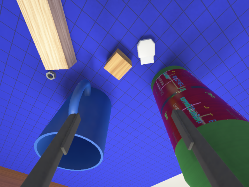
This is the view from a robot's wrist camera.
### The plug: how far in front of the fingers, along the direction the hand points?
100mm ahead.

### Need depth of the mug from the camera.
139mm, roughly.

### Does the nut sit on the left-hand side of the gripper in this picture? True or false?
True

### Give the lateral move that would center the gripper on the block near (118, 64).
8mm left, more or less.

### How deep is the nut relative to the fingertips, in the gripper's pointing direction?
115mm ahead.

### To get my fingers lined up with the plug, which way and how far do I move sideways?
Roughly 31mm right.

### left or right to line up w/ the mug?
It's left for the mug.

